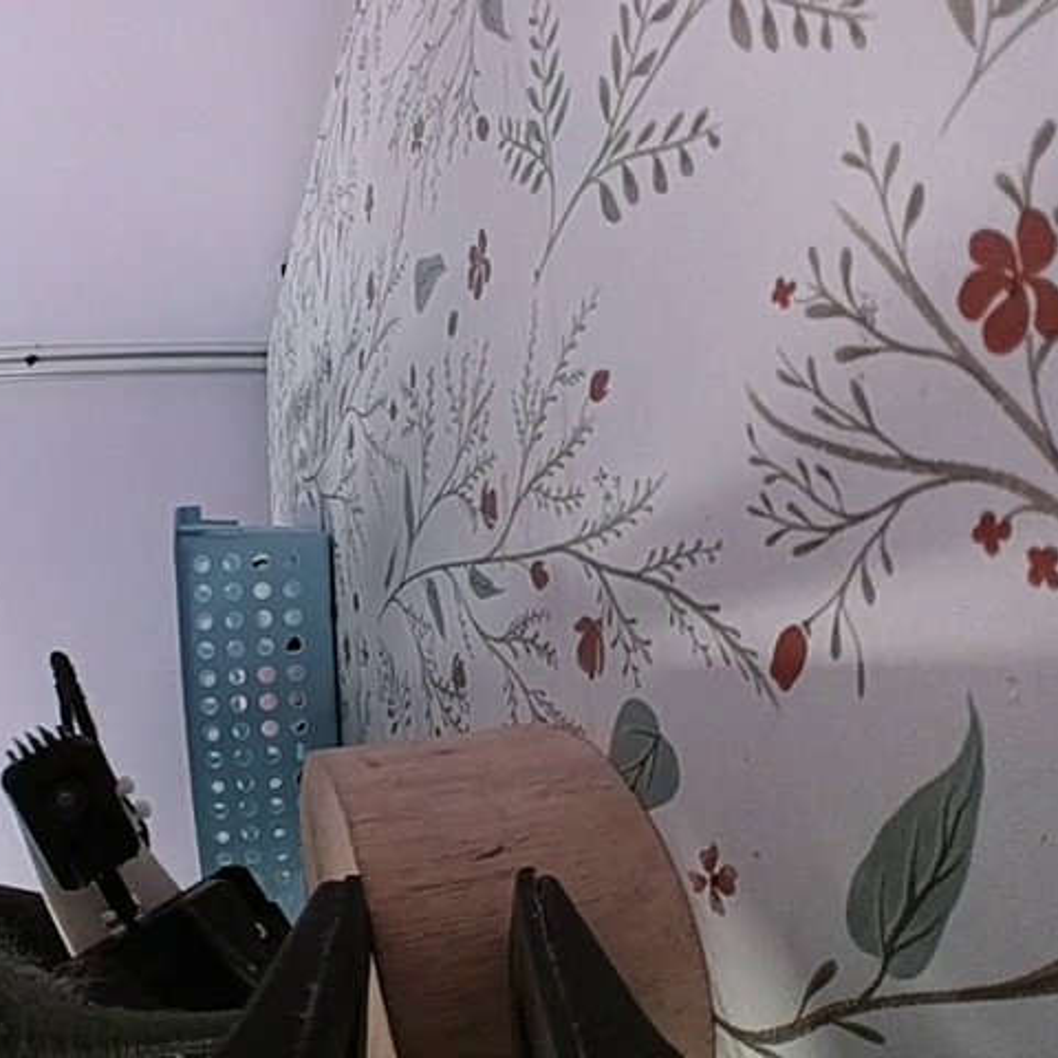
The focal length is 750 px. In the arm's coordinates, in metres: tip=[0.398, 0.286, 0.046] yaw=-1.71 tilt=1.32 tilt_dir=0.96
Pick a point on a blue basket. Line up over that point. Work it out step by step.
Blue basket: pixel (254, 585)
Where the gripper would land: (437, 909)
Gap right in the image: about -0.302 m
Gap up in the image: about 0.027 m
Image right, in the arm's axes = (cos(yaw), sin(yaw)) = (cos(-1.71), sin(-1.71)) = (-0.139, -0.990)
Image up, in the arm's axes = (-sin(yaw), cos(yaw)) = (0.990, -0.139)
Move = gap right * image right + gap up * image up = -0.302 * (-0.139, -0.990) + 0.027 * (0.990, -0.139) = (0.069, 0.295) m
Target = tip + move = (0.398, 0.286) + (0.069, 0.295) = (0.467, 0.581) m
Length of the move = sqrt(0.069^2 + 0.295^2) = 0.303 m
Lined up already (within 0.02 m)? 0.303 >= 0.02, so no
